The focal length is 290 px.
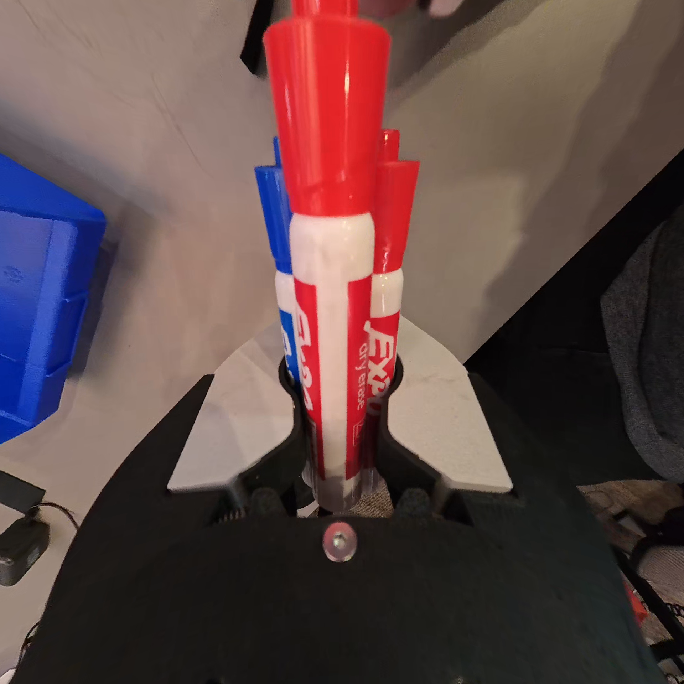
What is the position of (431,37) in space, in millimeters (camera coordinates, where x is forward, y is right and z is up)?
(183, 57, 194)

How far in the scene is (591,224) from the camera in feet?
0.746

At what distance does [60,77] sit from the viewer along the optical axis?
193 mm

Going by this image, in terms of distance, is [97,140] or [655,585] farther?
[655,585]

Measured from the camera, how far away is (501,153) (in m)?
0.208

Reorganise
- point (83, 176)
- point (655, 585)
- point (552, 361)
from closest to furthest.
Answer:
point (83, 176), point (552, 361), point (655, 585)

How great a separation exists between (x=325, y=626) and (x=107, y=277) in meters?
0.307

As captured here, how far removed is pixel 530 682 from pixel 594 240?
1.215ft

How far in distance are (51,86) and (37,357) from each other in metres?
0.193

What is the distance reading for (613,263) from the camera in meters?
0.286

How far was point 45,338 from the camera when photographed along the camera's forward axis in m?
0.218

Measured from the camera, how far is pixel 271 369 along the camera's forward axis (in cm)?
9.2

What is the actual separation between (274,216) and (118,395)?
0.338 metres

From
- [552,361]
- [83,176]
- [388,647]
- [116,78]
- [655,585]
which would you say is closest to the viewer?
[388,647]

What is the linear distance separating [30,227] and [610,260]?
523mm

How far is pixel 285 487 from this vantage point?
0.076 metres

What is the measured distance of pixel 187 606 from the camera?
0.148ft

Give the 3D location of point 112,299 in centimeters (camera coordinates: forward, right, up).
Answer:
(25.9, -20.7, 3.8)

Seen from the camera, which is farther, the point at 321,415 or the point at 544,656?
the point at 321,415

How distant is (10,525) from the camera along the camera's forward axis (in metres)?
0.443

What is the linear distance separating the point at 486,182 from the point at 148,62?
24.7cm

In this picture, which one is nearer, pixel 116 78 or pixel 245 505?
pixel 245 505

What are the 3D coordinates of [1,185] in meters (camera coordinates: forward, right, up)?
(0.168, -0.199, 0.092)
